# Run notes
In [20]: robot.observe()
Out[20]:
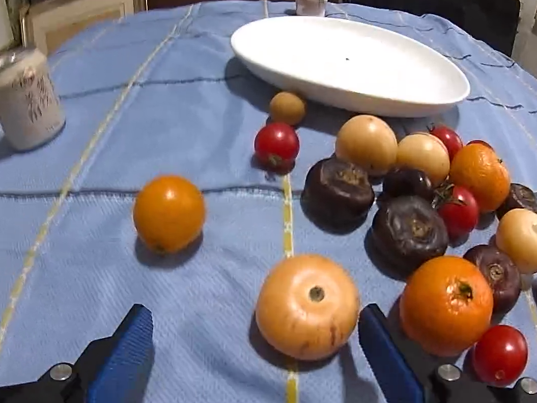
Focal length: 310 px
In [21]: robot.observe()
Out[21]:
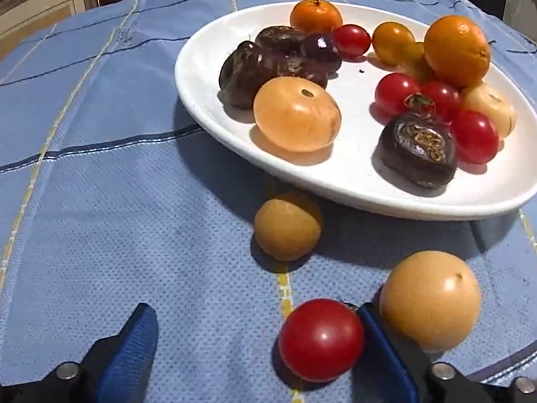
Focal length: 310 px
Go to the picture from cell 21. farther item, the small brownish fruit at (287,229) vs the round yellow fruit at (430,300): the small brownish fruit
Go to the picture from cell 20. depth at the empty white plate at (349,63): 30.8 centimeters
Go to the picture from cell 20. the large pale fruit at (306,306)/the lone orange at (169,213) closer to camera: the large pale fruit
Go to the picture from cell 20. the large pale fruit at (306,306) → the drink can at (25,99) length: 26.7 centimeters
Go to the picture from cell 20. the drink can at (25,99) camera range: 19.6 centimeters
